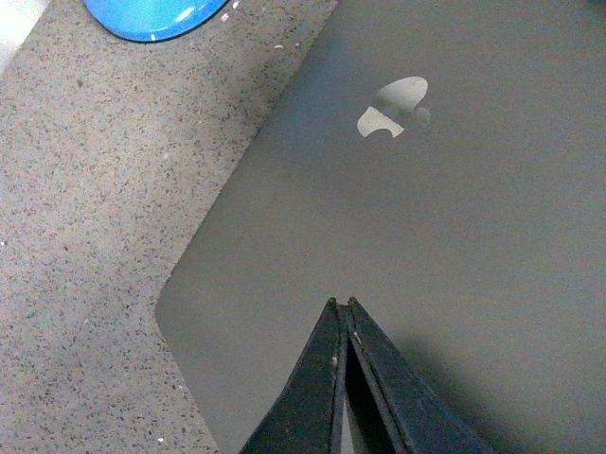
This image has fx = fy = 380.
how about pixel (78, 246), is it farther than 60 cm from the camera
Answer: no
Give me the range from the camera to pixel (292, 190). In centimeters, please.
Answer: approximately 22.5 cm
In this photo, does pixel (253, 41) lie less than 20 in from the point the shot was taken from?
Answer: yes
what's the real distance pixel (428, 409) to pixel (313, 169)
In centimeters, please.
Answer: approximately 17.4 cm
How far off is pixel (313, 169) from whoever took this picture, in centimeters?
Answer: approximately 22.3 cm
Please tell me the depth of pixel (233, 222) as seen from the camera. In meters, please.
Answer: approximately 0.230 m
